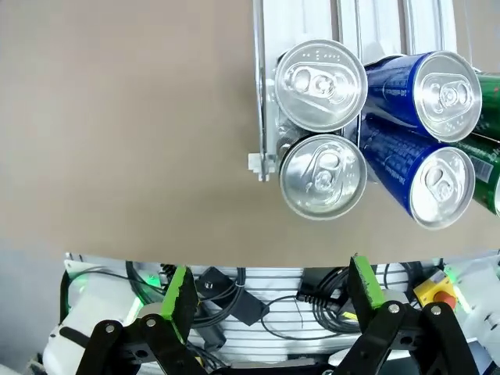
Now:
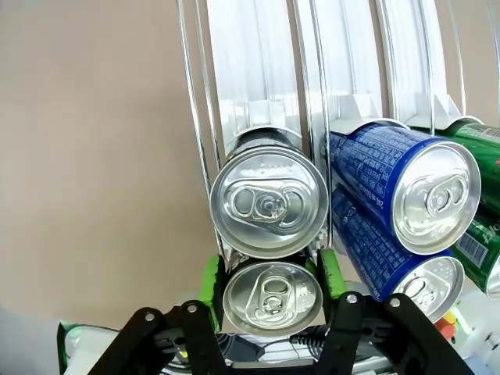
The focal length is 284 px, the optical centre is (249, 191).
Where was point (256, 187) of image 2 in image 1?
[313, 68]
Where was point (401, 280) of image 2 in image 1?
[422, 164]
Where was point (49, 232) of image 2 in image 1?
[80, 155]
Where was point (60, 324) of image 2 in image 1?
[66, 272]
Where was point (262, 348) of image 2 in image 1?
[267, 305]
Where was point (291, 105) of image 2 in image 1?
hidden
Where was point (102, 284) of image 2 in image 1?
[126, 210]
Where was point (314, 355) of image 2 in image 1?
[318, 321]
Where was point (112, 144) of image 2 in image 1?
[160, 70]
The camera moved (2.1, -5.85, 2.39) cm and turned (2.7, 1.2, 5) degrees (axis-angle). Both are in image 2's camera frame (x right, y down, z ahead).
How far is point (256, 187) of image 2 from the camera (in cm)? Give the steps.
Same point in image 1: (313, 68)
Lens distortion: too large to triangulate
Depth ≈ 12.0 cm
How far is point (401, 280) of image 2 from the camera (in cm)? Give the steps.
Same point in image 1: (422, 164)
Lens distortion: too large to triangulate
Depth ≈ 11.5 cm
